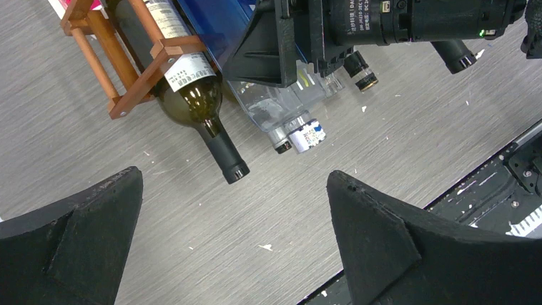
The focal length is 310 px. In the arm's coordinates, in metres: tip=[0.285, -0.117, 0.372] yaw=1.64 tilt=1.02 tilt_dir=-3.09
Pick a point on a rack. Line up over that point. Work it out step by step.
Rack: pixel (84, 22)
Going straight down, the gripper lands at: (231, 176)
Error right in the image ≈ -0.172 m
Error up in the image ≈ 0.178 m
Image right, in the arm's axes = (cos(yaw), sin(yaw)) = (cos(1.64), sin(1.64)) = (-0.069, 0.998)
Image up, in the arm's axes = (-sin(yaw), cos(yaw)) = (-0.998, -0.069)
Move = error right × image right + error up × image up = -0.172 × (-0.069, 0.998) + 0.178 × (-0.998, -0.069) = (-0.166, -0.184) m
Target = tip + move = (0.285, -0.117) + (-0.166, -0.184) = (0.119, -0.301) m
Length of the move = √((-0.166)² + (-0.184)²) = 0.248 m
Lined up before the move (within 0.02 m)? 0.248 ≥ 0.02, so no
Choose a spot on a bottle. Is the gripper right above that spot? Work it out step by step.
Bottle: pixel (186, 90)
Going straight down, the gripper lands at: (231, 176)
Error right in the image ≈ -0.048 m
Error up in the image ≈ 0.093 m
Image right, in the arm's axes = (cos(yaw), sin(yaw)) = (cos(1.64), sin(1.64)) = (-0.069, 0.998)
Image up, in the arm's axes = (-sin(yaw), cos(yaw)) = (-0.998, -0.069)
Move = error right × image right + error up × image up = -0.048 × (-0.069, 0.998) + 0.093 × (-0.998, -0.069) = (-0.090, -0.054) m
Target = tip + move = (0.285, -0.117) + (-0.090, -0.054) = (0.195, -0.171) m
Length of the move = √((-0.090)² + (-0.054)²) = 0.105 m
Lined up (within 0.02 m)? 0.105 ≥ 0.02, so no
